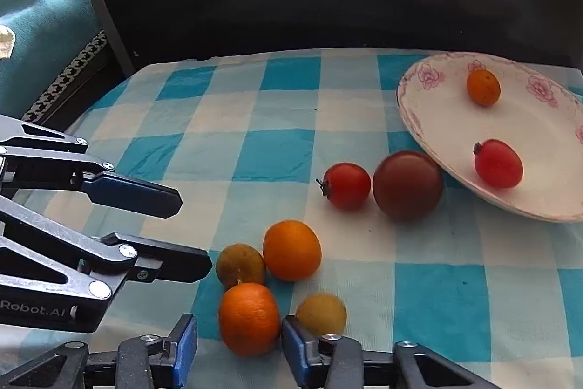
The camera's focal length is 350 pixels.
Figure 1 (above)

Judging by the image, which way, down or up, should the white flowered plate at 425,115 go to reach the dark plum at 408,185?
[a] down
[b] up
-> a
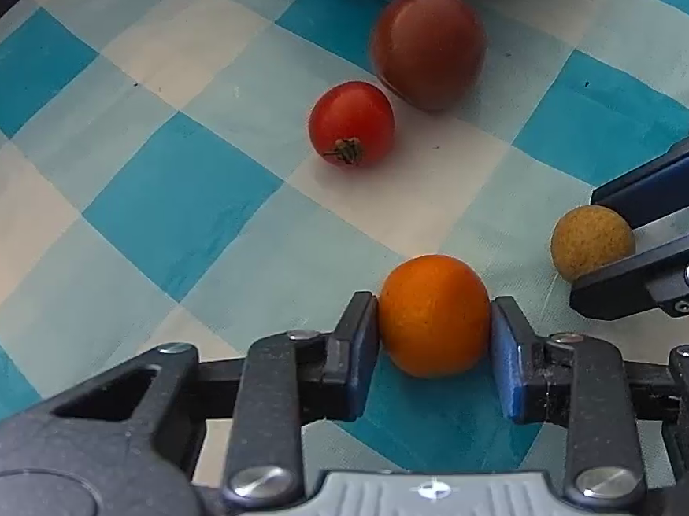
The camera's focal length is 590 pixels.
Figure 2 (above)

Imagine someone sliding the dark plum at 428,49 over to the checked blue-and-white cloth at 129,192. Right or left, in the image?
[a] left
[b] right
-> a
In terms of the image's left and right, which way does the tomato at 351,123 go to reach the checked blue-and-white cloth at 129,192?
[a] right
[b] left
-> b
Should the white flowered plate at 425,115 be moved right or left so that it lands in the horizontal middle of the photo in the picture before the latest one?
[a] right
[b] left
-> b
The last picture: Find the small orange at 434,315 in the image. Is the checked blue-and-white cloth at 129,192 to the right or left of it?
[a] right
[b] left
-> b
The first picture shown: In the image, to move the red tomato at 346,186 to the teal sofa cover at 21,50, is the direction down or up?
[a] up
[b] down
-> a
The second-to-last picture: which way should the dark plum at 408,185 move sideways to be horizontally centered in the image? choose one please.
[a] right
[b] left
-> b
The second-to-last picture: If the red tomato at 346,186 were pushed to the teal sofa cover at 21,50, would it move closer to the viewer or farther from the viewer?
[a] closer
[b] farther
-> b
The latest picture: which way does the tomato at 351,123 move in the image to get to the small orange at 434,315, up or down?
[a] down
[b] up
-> a
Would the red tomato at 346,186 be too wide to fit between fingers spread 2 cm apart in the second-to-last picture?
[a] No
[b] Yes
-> b
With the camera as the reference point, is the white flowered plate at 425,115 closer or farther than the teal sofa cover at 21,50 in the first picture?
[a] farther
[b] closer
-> b
